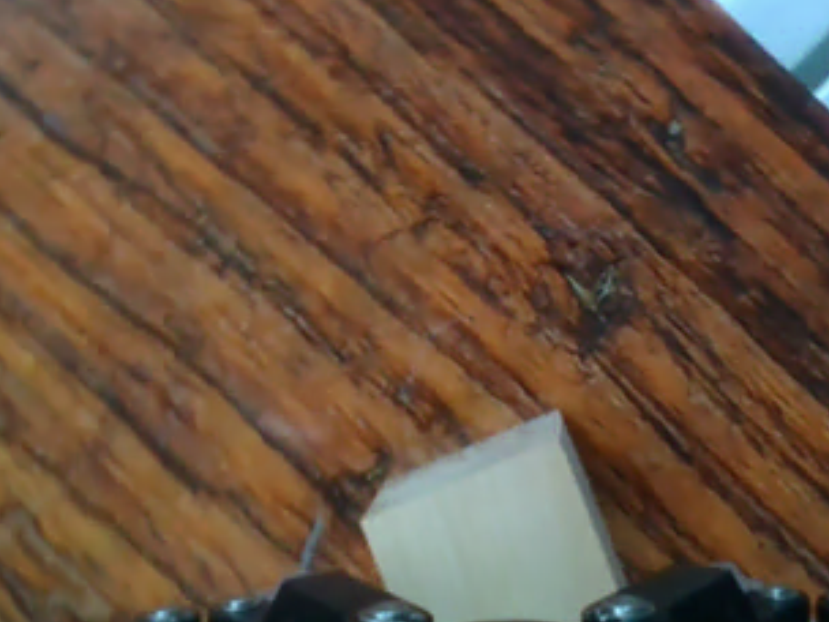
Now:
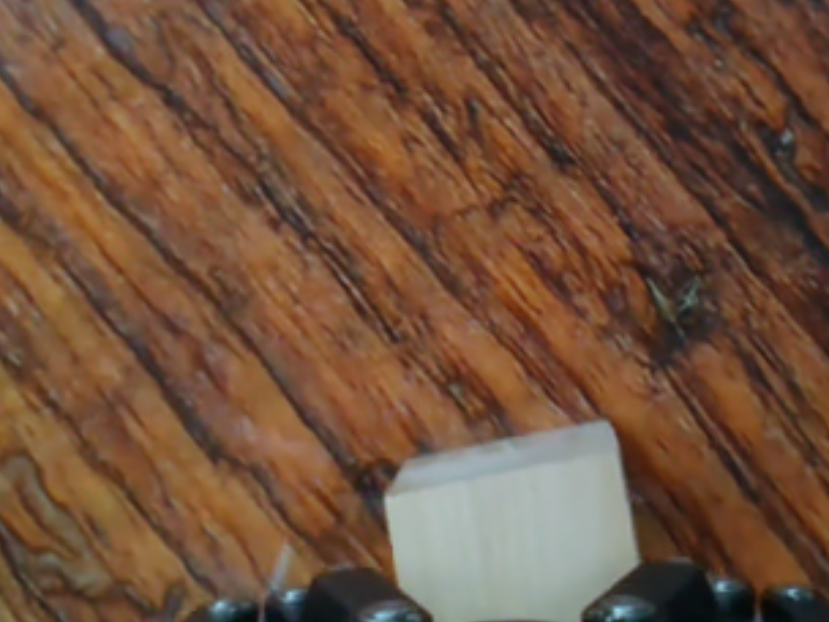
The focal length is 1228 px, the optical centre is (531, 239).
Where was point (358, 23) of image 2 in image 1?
[269, 77]
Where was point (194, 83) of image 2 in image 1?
[127, 152]
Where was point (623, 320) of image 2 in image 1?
[549, 315]
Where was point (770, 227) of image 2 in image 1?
[671, 212]
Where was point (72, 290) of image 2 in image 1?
[42, 354]
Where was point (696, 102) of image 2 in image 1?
[588, 107]
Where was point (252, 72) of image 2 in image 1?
[178, 135]
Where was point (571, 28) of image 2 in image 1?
[464, 56]
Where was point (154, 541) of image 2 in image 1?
[148, 571]
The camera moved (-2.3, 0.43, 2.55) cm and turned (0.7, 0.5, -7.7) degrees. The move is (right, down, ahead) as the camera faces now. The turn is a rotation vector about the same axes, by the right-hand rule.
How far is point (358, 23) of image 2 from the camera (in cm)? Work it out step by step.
Match in image 1: (269, 77)
Lens distortion: small
With the camera's turn undone = (269, 77) rotated by (-0.7, -0.5, 7.7) degrees = (281, 58)
Disparity in x = 281 - 358 = -77 px
Pixels from centre = 281 - 531 = -250 px
Depth = (focal length * move right - pixels from centre * move ahead) / disparity = (1228 * (-2.3) - (-250) * 2.55) / (-77) = (-2824.4 - (-637.5)) / (-77) = -2186.9 / (-77) = 28.4 cm
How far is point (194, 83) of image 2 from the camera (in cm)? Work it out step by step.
Match in image 1: (127, 152)
Lens distortion: small
With the camera's turn undone = (127, 152) rotated by (-0.7, -0.5, 7.7) degrees = (130, 113)
Disparity in x = 130 - 194 = -64 px
Pixels from centre = 130 - 531 = -401 px
Depth = (focal length * move right - pixels from centre * move ahead) / disparity = (1228 * (-2.3) - (-401) * 2.55) / (-64) = (-2824.4 - (-1022.55)) / (-64) = -1801.85 / (-64) = 28.2 cm
